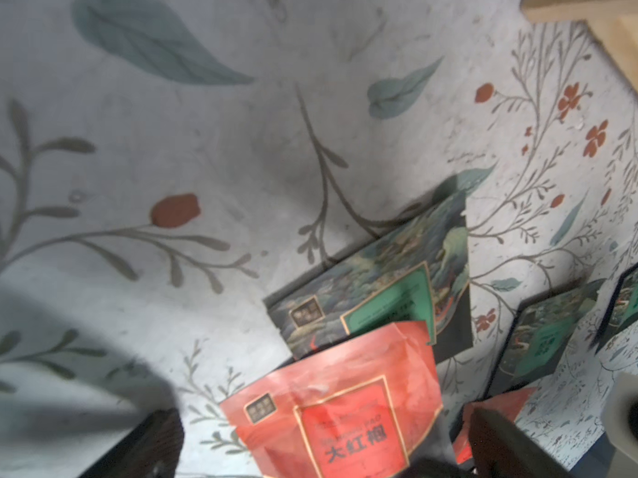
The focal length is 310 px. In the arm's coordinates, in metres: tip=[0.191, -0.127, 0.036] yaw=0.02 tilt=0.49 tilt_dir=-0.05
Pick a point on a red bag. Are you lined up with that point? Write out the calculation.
Red bag: pixel (336, 421)
Where the gripper would land: (295, 374)
Gap right in the picture ~ 0.013 m
Gap up in the picture ~ -0.022 m
Picture right, in the arm's axes = (cos(yaw), sin(yaw)) = (cos(0.02), sin(0.02)) = (1.000, 0.020)
Picture up, in the arm's axes = (-sin(yaw), cos(yaw)) = (-0.020, 1.000)
Move = gap right * picture right + gap up * picture up = 0.013 * (1.000, 0.020) + (-0.022) * (-0.020, 1.000) = (0.013, -0.022) m
Goal = tip + move = (0.191, -0.127) + (0.013, -0.022) = (0.204, -0.149) m
Distance to move = sqrt(0.013**2 + (-0.022)**2) = 0.026 m
Lined up (within 0.02 m)? 0.026 >= 0.02, so no
